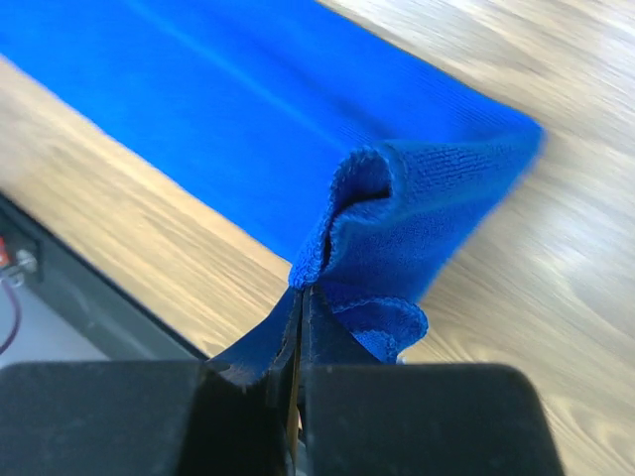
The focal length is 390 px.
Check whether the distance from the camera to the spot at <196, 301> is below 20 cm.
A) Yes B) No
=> B) No
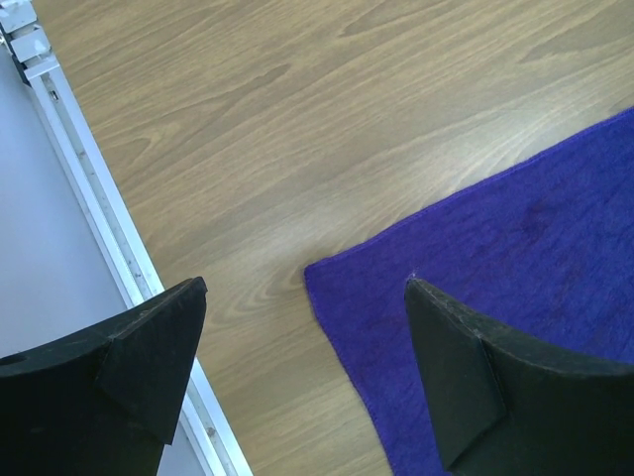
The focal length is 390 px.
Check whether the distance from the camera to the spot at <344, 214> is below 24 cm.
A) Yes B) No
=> B) No
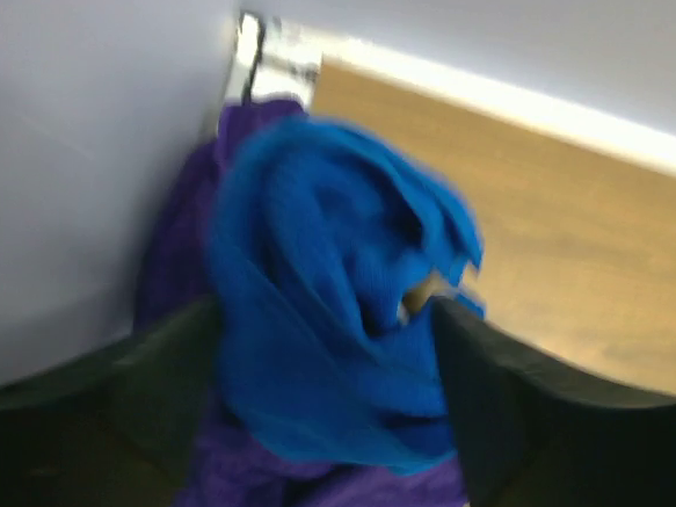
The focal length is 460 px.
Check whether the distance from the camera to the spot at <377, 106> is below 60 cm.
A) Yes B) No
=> A) Yes
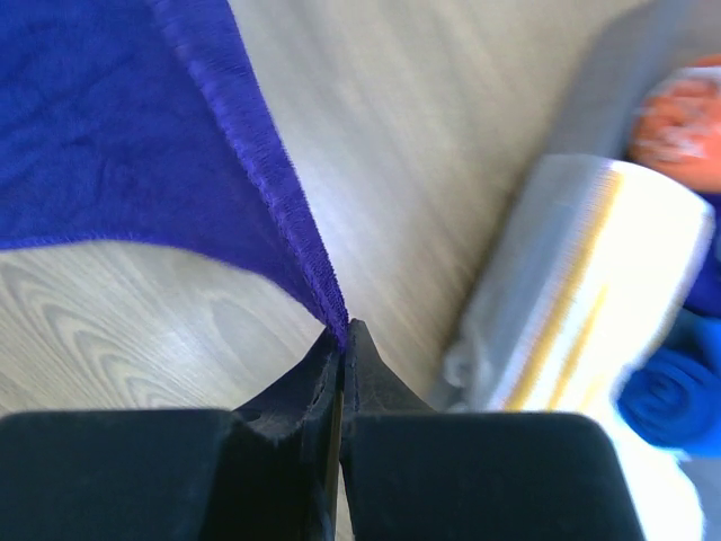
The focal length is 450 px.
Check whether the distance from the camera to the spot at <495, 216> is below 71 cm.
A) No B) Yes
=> B) Yes
